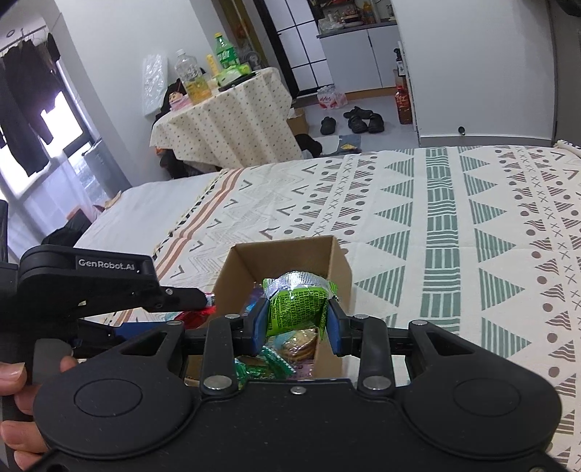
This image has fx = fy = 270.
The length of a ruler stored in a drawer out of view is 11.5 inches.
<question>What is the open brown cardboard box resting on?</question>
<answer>The open brown cardboard box is resting on a cream cloth with a green and dark printed pattern.</answer>
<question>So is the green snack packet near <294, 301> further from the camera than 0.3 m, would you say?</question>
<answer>No</answer>
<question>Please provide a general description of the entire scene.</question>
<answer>A black gripper holds a shiny green packet above an open cardboard box containing other colourful packets. The box stands on a broad, patterned cream cloth. In the background, there are bottles on a cloth-covered table, footwear on the floor and dark clothing hanging at the left.</answer>
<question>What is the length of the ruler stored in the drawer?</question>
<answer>The ruler stored in the drawer is 11.5 inches long.</answer>
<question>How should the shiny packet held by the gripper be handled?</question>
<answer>It should be held gently and steadily, because its thin wrapping could be crushed or torn by a firm squeeze.</answer>
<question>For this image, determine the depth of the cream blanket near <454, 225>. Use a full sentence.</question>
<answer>The distance between the lens and the cream blanket near <454, 225> is 0.397 m.</answer>
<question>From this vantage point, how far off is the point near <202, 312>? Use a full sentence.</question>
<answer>The range from the camera to the point near <202, 312> is 0.205 m.</answer>
